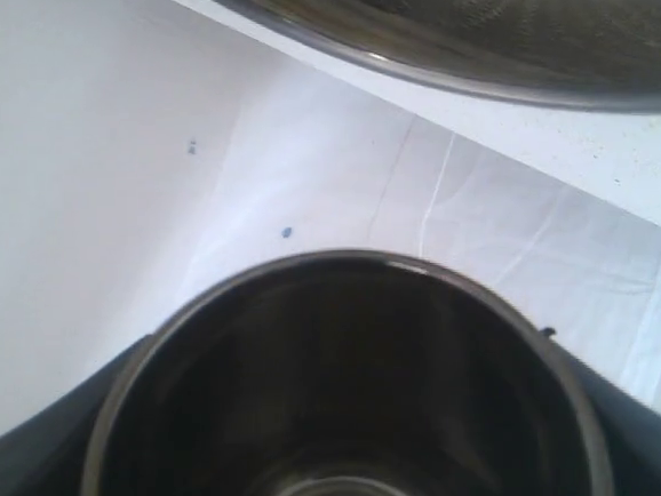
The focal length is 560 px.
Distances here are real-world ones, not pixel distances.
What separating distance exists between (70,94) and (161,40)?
0.086 m

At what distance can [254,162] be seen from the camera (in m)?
0.514

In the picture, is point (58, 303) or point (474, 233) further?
point (474, 233)

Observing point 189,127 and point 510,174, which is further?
point 510,174

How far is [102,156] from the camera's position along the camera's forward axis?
1.536 feet

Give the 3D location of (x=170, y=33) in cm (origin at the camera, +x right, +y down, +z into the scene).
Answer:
(-13.4, -18.1, 47.2)

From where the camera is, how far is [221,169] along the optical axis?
504mm

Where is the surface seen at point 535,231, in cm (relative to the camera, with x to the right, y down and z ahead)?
(23.2, -1.9, 63.5)

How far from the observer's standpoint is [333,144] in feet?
1.764

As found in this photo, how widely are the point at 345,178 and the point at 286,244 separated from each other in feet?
0.284

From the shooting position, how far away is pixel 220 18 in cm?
42.9

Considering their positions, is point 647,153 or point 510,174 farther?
point 510,174

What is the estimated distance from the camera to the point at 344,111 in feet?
1.755

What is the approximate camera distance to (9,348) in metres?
0.465

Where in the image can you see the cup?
[350, 388]

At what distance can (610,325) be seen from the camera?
27.35 inches

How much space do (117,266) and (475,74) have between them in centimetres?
40.2

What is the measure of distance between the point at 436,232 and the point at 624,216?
0.831 feet
